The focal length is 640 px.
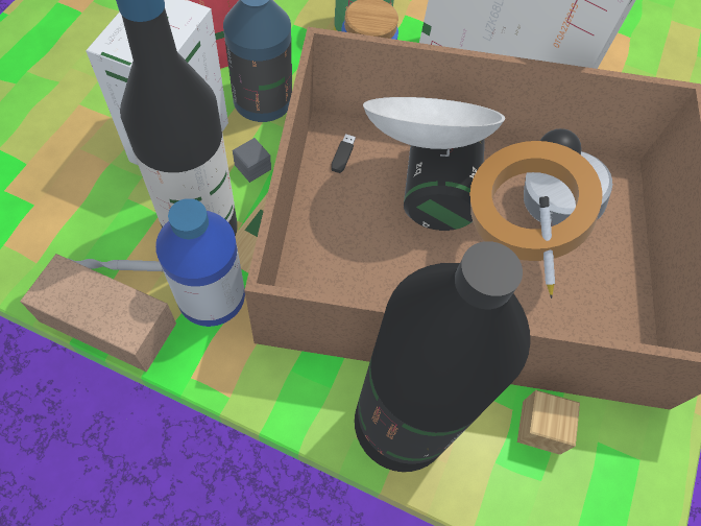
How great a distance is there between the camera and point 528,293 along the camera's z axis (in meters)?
0.655

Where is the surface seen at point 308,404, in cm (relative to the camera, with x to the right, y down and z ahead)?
(-3.9, 13.1, 58.9)

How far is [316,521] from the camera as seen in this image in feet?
4.664

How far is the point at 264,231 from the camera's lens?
1.749 ft

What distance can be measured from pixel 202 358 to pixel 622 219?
18.50 inches

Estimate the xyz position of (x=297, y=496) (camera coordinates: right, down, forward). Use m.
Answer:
(-0.120, 0.528, 1.443)

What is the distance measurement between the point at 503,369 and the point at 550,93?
0.414 m

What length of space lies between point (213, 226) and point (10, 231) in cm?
27.0

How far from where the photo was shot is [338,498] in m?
1.448

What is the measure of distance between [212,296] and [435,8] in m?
0.422

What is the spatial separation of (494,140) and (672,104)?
183 mm

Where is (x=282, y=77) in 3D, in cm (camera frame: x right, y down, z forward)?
(-7.4, -20.1, 69.1)

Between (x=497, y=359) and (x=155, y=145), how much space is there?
303 millimetres

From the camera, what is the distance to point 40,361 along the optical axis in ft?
5.062

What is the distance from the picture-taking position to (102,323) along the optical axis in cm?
56.0

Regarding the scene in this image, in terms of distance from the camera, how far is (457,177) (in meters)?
0.621

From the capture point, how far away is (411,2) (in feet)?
2.781

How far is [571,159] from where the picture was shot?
59.3cm
